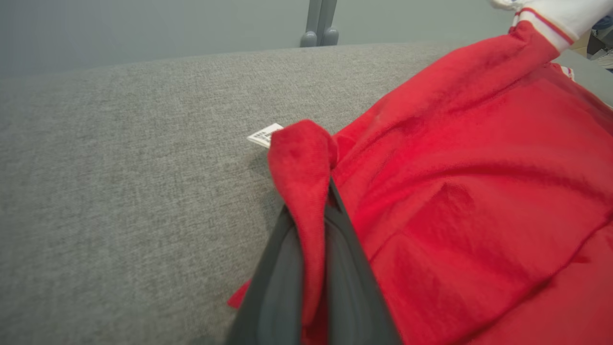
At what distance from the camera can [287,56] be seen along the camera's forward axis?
0.20 m

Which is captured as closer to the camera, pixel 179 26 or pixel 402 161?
pixel 402 161

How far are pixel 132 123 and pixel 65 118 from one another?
0.125 feet

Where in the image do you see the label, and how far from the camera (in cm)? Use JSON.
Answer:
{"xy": [264, 135], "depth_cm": 13.3}

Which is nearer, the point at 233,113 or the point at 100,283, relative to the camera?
the point at 100,283

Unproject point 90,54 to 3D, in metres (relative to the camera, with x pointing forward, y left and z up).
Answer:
(0.327, 0.316, 0.163)

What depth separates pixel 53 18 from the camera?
273mm

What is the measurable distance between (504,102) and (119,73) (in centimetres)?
28.3

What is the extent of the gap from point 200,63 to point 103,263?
0.15m

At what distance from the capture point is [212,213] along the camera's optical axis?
0.334 ft

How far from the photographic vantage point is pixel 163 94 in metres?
0.15

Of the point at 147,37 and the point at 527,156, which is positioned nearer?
the point at 527,156

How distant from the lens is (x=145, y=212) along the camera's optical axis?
0.322 ft

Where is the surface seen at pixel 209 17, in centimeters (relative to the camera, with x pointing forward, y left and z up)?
(39.1, 16.4, 25.3)

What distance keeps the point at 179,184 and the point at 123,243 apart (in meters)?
0.03

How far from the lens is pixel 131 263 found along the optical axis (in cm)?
8.6

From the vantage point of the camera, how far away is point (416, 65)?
0.22 meters

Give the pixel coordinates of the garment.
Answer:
(479,192)

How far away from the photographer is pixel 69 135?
11.7cm
